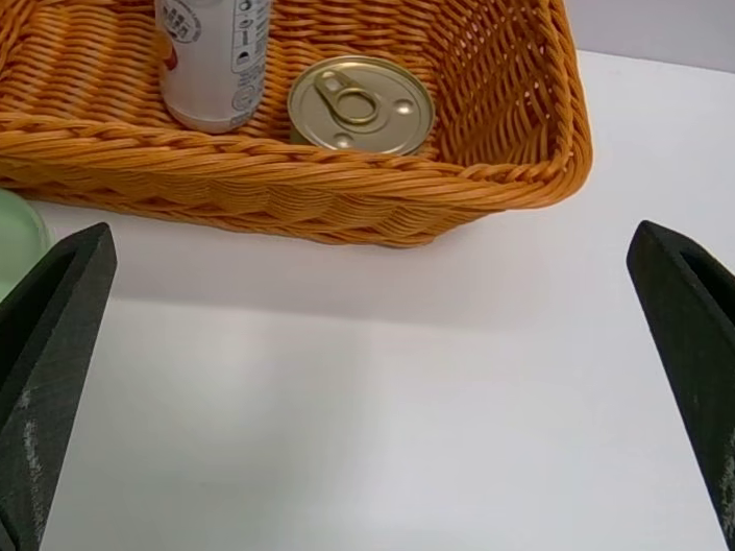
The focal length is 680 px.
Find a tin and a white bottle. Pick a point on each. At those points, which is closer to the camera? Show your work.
Tin: at (361, 104), depth ≈ 31.5 cm
White bottle: at (216, 9), depth ≈ 27.2 cm
Depths: 27.2 < 31.5
Answer: white bottle
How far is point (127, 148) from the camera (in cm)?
23.4
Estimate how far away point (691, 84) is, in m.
0.433
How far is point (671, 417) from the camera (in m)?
0.310
